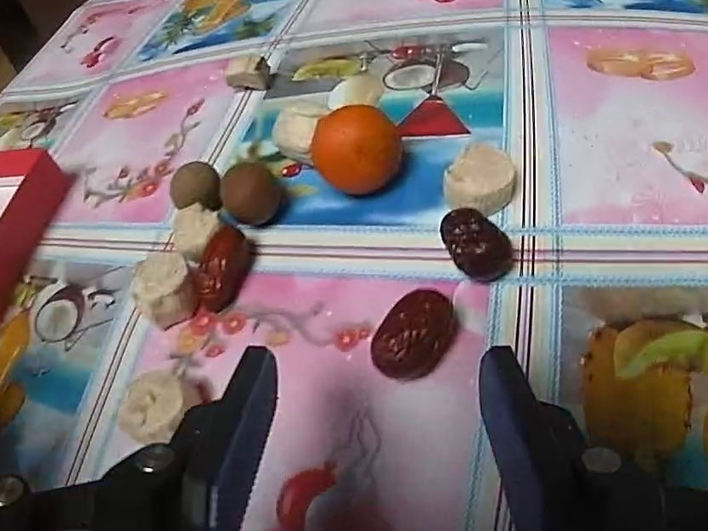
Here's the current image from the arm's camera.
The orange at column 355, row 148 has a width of 34 mm.
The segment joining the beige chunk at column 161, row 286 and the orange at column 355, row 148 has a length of 86 mm.
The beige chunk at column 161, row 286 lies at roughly 176 mm from the camera.
